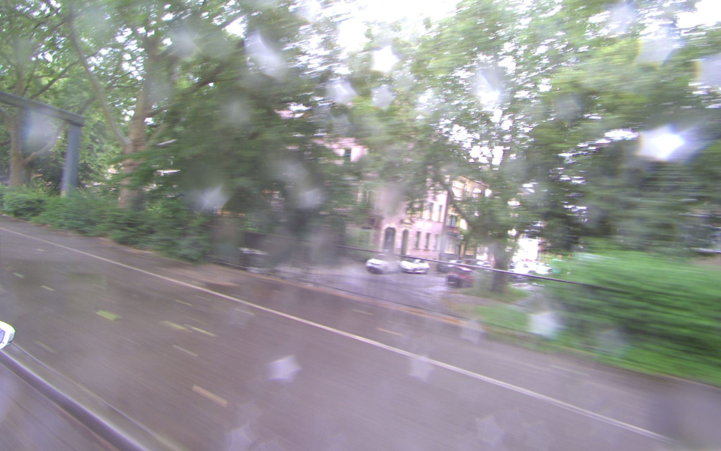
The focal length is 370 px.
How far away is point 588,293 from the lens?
567 centimetres

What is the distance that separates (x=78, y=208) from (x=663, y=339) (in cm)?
1659

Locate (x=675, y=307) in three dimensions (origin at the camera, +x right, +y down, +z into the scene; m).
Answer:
(4.12, 0.92, 4.87)

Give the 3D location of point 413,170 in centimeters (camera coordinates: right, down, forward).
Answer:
(307, -378, 2218)

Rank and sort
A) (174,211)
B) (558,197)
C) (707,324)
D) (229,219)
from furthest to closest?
(558,197) → (174,211) → (229,219) → (707,324)

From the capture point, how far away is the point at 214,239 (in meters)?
10.1

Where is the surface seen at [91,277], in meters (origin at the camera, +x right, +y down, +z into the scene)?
(-5.14, 0.76, 7.03)

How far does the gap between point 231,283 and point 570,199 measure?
1305 cm

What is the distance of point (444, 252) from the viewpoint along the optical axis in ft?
162

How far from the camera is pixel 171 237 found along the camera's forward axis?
10.8m

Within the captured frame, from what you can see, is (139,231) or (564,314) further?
(139,231)

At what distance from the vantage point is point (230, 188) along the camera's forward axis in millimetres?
8817

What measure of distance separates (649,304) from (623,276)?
1.61 feet

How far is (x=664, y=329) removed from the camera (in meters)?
4.88

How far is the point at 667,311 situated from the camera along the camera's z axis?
4951mm

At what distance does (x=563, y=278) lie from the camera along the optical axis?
6702 millimetres

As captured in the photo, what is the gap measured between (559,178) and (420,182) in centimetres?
724

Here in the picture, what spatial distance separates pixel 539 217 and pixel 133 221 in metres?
14.3

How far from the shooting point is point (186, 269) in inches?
361

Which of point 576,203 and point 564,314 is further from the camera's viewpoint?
point 576,203

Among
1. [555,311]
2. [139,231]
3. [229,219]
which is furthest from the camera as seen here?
[139,231]

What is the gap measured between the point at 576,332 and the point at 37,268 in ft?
32.4

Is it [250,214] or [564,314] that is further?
[250,214]
